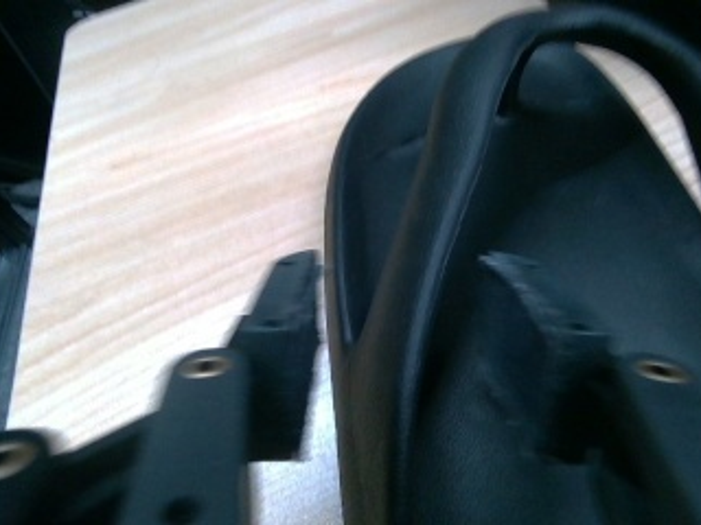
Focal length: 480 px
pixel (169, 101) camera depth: 28.5 centimeters.
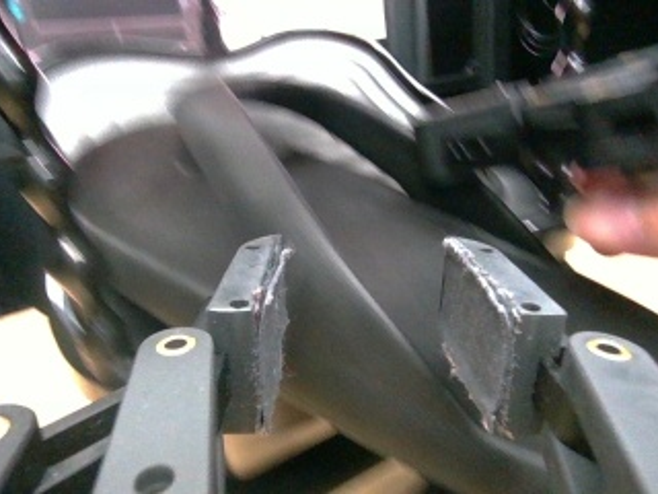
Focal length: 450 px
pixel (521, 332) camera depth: 7.5 centimeters.
